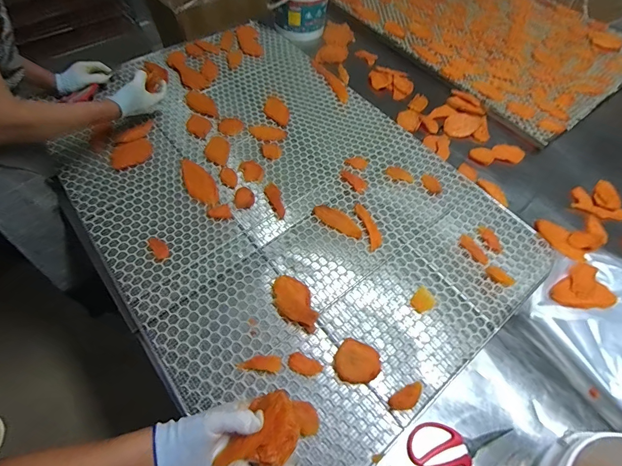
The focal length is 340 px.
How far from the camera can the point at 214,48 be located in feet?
3.51

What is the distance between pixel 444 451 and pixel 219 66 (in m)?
1.09

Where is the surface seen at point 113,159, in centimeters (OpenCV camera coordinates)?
(-46.8, -17.4, 81.0)

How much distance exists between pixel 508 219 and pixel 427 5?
0.93m

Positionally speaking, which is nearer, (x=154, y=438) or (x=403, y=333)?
(x=154, y=438)

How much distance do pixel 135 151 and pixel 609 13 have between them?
2.00 metres

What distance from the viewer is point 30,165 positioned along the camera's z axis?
682 mm

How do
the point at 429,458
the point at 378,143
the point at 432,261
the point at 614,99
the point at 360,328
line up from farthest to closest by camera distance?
1. the point at 614,99
2. the point at 378,143
3. the point at 432,261
4. the point at 360,328
5. the point at 429,458

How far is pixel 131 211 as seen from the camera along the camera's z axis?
0.75 m

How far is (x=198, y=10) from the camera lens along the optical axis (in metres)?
1.30

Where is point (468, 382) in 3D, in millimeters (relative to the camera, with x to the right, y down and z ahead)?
(278, 264, 612)

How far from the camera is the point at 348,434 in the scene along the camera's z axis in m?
0.56

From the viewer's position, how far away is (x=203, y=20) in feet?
4.37

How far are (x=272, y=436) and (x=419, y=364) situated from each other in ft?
1.06

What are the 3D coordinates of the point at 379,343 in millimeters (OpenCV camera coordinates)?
(127, 204, 640)

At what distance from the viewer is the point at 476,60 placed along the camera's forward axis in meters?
1.09

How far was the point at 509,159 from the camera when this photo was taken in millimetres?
888

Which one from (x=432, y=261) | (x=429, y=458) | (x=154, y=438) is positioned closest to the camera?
(x=154, y=438)

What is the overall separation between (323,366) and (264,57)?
36.25 inches

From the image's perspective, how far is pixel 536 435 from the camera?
57.9cm

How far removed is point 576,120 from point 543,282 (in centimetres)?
53.5

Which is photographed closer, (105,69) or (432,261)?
(432,261)

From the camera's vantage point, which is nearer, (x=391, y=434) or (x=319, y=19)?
(x=391, y=434)
